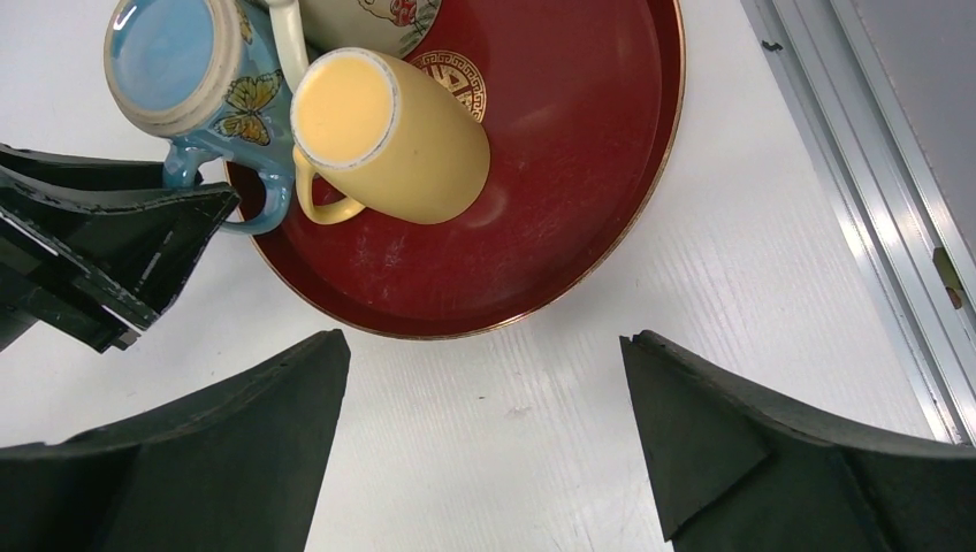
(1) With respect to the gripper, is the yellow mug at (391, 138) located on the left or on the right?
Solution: Should be left.
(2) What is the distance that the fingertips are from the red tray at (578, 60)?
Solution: Looks like 8.6 in.
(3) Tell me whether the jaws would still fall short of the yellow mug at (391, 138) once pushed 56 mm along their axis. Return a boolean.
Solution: True
